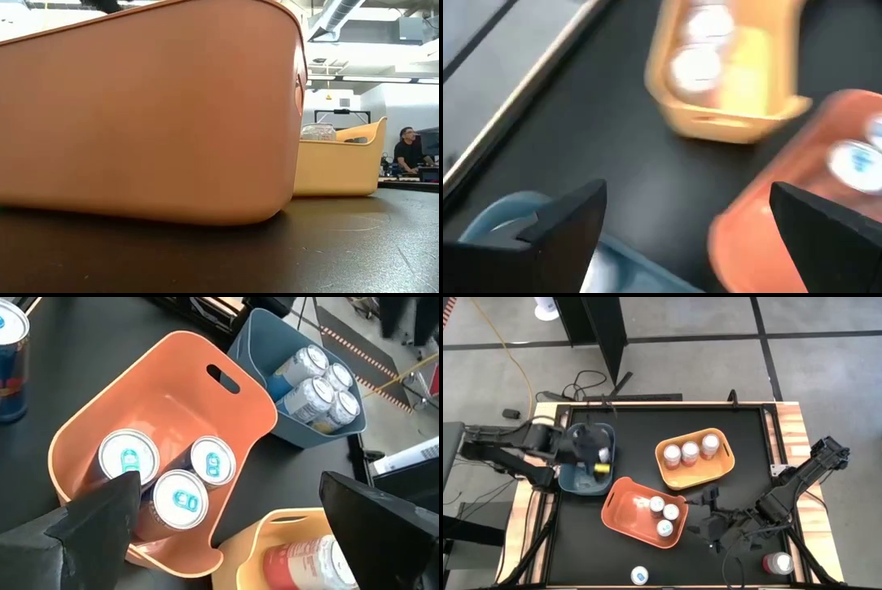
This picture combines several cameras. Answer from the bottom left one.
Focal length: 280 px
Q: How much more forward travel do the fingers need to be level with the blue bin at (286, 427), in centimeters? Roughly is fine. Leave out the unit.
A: 38
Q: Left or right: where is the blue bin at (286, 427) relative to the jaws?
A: right
